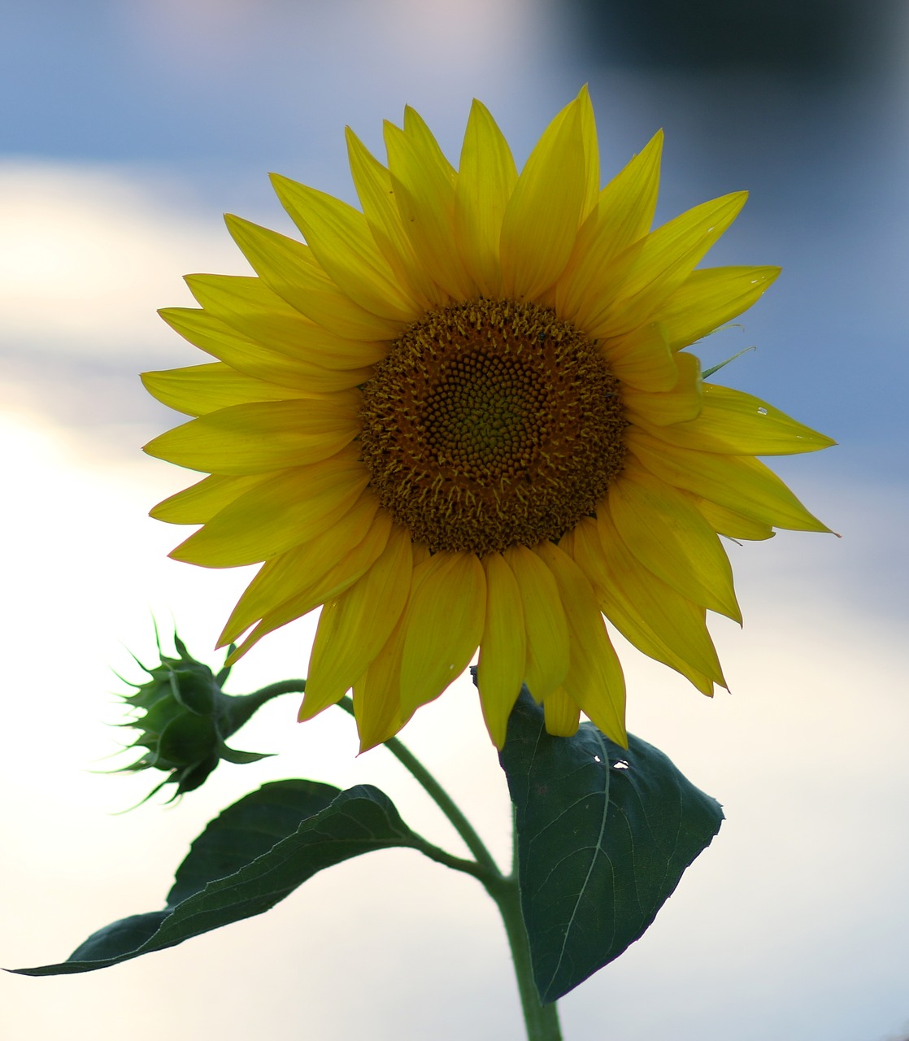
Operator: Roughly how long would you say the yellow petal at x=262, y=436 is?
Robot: 1.7in
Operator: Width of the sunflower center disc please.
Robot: 2.1in
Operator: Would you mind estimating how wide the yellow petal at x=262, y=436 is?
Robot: 0.5in
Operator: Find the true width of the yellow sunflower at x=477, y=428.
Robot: 5.3in
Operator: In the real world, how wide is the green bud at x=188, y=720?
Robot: 1.0in
